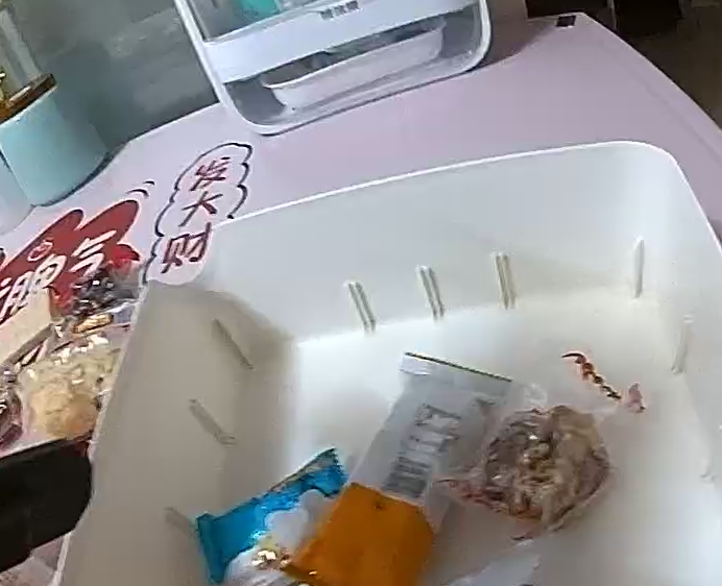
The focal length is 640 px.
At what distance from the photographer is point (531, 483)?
21.8cm

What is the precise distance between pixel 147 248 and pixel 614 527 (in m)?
0.424

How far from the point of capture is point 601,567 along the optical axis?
0.212m

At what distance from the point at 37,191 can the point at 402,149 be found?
0.455 meters

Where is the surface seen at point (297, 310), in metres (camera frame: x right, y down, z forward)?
(-0.033, 0.008, 0.341)

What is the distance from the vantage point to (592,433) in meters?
0.233

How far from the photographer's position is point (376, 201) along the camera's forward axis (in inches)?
11.66

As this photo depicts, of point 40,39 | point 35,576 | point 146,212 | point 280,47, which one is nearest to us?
point 35,576

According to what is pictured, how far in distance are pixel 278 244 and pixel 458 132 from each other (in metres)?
0.235

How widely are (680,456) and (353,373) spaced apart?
0.166 metres

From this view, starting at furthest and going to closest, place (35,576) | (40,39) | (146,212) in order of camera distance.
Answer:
(40,39)
(146,212)
(35,576)

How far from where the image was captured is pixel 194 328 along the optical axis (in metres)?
0.318

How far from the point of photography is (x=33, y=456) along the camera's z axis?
0.334 ft

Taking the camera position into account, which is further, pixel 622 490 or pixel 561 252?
pixel 561 252

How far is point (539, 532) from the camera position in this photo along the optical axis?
22.3cm

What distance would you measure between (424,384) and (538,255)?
87 mm

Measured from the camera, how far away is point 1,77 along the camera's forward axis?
0.708m

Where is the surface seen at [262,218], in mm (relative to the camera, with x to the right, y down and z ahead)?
(-47, -37, 305)

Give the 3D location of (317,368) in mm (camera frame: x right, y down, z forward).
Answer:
(-23, 40, 338)

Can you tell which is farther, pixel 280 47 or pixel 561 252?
pixel 280 47

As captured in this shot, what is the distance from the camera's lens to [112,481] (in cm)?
22.9

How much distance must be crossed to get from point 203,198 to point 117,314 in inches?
5.78

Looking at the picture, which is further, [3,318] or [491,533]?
[3,318]
